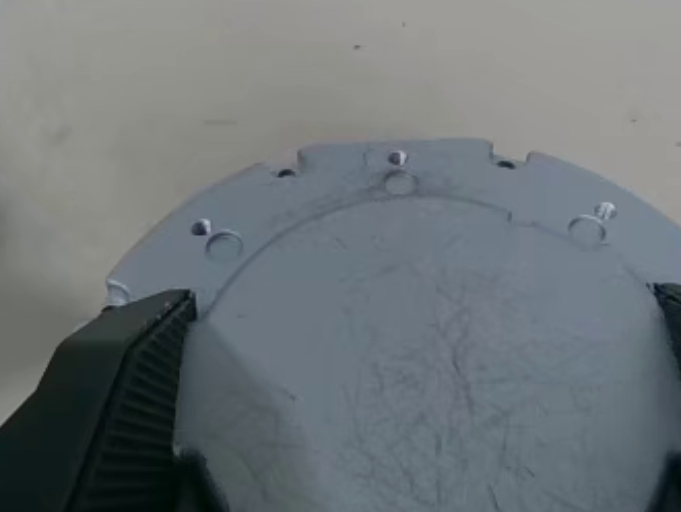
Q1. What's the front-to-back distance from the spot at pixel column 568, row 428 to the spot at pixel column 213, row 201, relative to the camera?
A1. 2.3cm

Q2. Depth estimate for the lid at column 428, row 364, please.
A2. 9.2cm

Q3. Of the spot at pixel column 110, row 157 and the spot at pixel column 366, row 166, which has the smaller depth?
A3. the spot at pixel column 366, row 166

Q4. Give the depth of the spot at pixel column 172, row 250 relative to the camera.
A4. 10.7cm

